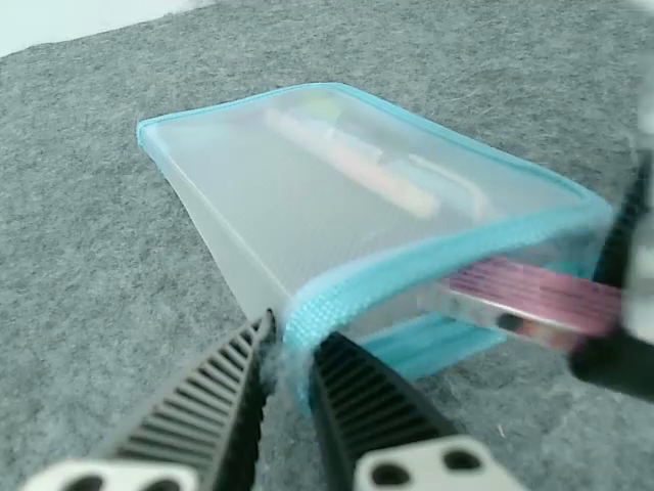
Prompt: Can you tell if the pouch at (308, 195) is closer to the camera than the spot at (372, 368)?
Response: no

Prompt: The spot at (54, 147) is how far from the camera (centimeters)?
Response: 32.1

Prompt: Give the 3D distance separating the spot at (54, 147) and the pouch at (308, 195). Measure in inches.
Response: 8.2

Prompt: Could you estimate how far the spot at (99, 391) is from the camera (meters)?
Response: 0.197

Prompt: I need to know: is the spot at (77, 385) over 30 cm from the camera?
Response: no

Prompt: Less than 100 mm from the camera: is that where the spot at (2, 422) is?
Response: no

